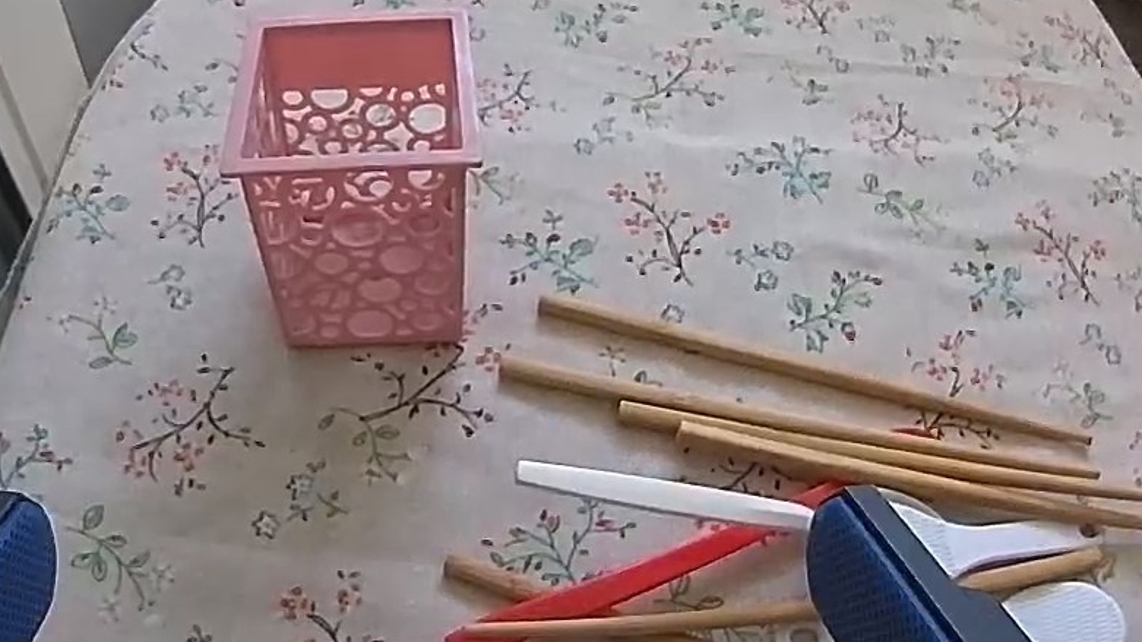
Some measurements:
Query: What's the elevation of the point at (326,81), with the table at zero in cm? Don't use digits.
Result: Eight centimetres
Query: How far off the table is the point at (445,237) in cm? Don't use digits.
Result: Six centimetres
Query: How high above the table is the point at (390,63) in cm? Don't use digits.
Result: Eight centimetres
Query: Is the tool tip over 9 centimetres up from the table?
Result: Yep
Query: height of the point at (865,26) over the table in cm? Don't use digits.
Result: Zero centimetres
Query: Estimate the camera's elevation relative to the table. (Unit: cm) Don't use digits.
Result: Twenty-eight centimetres
